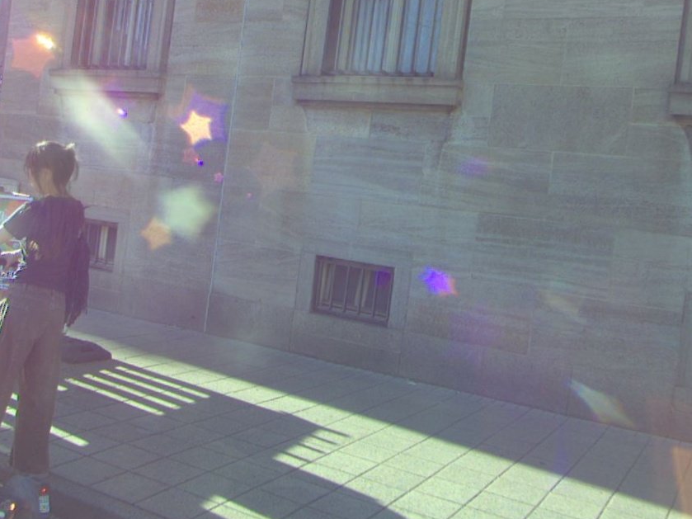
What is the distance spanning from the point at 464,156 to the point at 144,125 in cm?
364

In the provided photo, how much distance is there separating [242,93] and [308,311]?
2247 mm

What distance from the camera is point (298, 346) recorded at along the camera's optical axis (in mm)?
7813

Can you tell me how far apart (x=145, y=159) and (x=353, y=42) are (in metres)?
2.60

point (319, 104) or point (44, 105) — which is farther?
point (44, 105)

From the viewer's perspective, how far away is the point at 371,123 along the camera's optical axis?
7.57 meters

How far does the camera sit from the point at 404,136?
7.39 m

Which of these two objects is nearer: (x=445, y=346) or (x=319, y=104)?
(x=445, y=346)

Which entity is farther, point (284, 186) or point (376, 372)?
point (284, 186)

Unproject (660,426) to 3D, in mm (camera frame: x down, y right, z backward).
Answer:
(1205, 2349, -6421)

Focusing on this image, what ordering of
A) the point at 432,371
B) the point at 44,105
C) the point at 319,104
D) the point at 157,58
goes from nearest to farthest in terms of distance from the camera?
the point at 432,371
the point at 319,104
the point at 157,58
the point at 44,105

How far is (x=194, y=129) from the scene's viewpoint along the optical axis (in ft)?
27.8

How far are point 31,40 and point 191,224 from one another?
3.37 m

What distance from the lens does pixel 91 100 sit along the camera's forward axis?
913 centimetres

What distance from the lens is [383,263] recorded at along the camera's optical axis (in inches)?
294

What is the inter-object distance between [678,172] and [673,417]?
178 centimetres

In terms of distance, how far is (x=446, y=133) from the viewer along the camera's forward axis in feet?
23.7

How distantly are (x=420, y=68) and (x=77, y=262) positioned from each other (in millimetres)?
4595

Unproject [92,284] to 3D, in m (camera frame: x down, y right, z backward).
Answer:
(0.12, -1.30, -4.10)

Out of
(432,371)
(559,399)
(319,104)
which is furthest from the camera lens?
(319,104)

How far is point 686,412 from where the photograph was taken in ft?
20.9

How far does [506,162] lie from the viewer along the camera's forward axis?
23.0 feet

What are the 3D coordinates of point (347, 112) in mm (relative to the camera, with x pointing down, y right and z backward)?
(-1332, 7, -7652)
